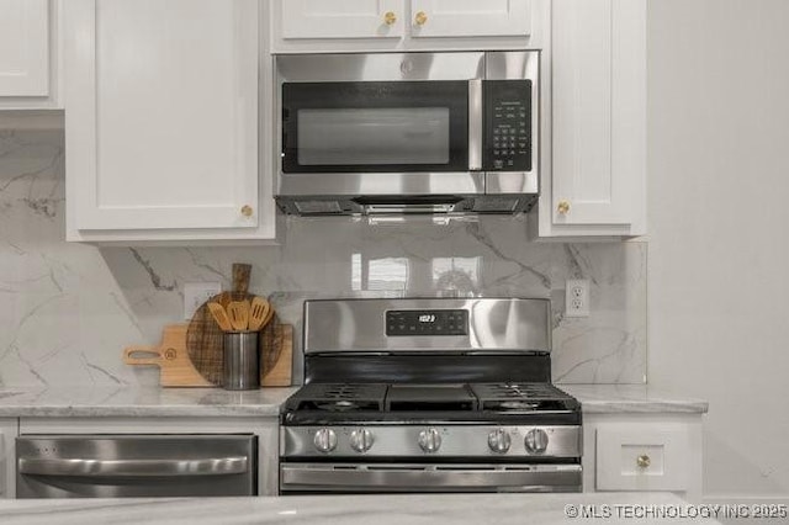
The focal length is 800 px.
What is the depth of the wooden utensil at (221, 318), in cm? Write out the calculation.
Endpoints: (213, 301), (228, 332)
Actual size ≈ 11.1 cm
Apparent size = √((228 - 213)² + (332 - 301)²) = 34 px
Distance from the camera = focal length × actual size / apparent size = 800 × 11.1 / 34 = 261.2 cm
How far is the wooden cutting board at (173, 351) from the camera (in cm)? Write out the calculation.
Endpoints: (124, 349), (213, 386)
Actual size ≈ 32.4 cm
Apparent size = √((213 - 124)² + (386 - 349)²) = 96 px
Distance from the camera = focal length × actual size / apparent size = 800 × 32.4 / 96 = 270.0 cm
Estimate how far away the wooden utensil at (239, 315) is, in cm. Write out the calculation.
Endpoints: (238, 301), (238, 331)
Actual size ≈ 10.0 cm
Apparent size = 331 - 301 = 30 px
Distance from the camera = focal length × actual size / apparent size = 800 × 10.0 / 30 = 266.7 cm
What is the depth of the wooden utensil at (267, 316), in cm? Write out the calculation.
Endpoints: (268, 303), (263, 328)
Actual size ≈ 8.2 cm
Apparent size = √((268 - 263)² + (328 - 303)²) = 25 px
Distance from the camera = focal length × actual size / apparent size = 800 × 8.2 / 25 = 262.4 cm
